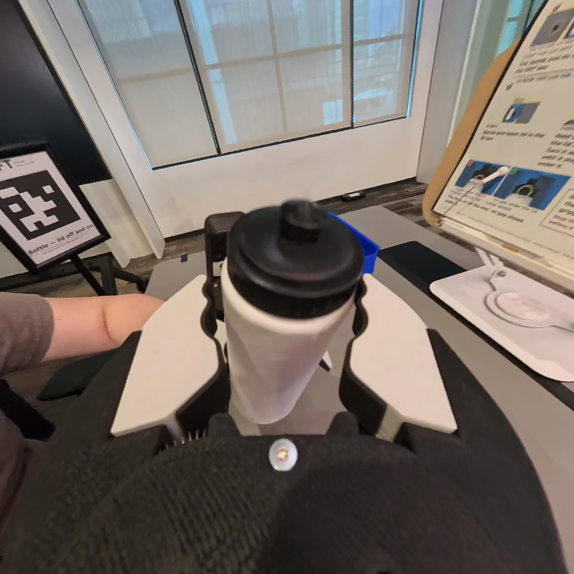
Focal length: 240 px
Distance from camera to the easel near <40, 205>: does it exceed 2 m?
No
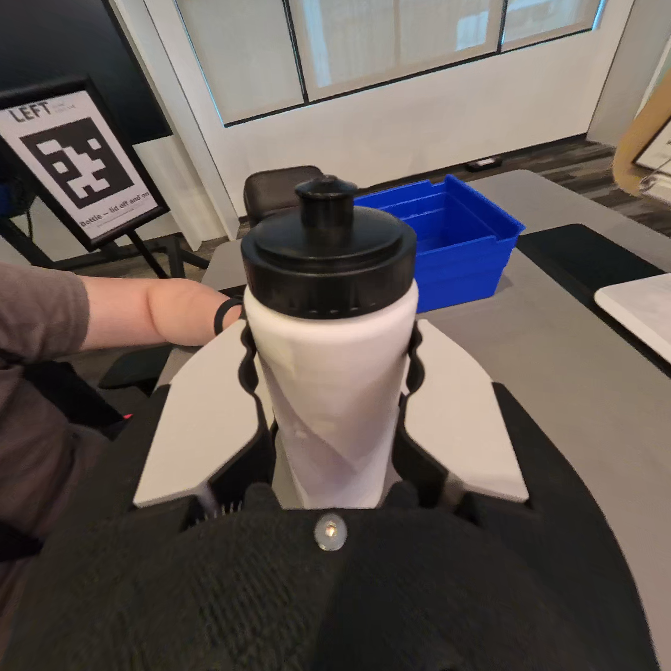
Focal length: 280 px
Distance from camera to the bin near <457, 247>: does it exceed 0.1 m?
Yes
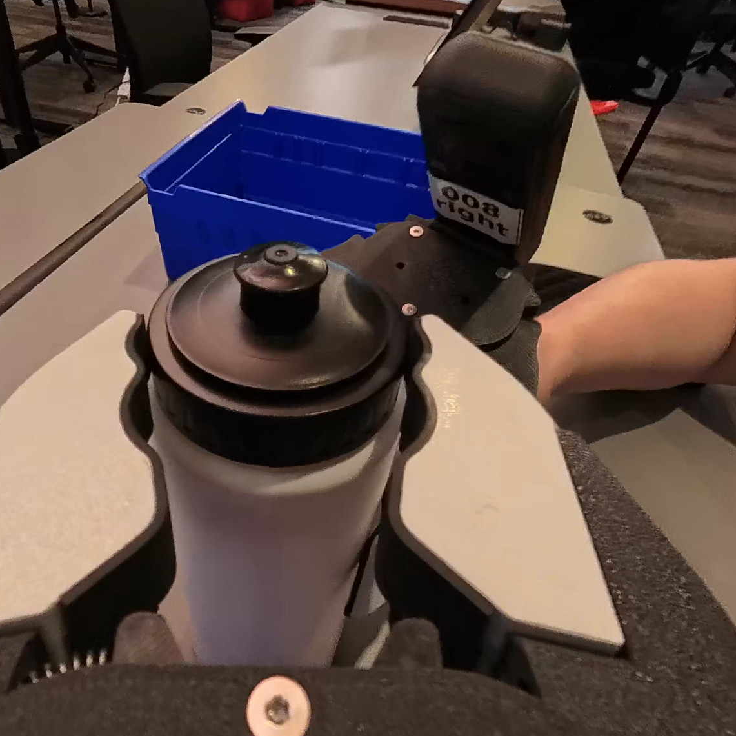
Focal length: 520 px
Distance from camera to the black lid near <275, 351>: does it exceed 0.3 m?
No
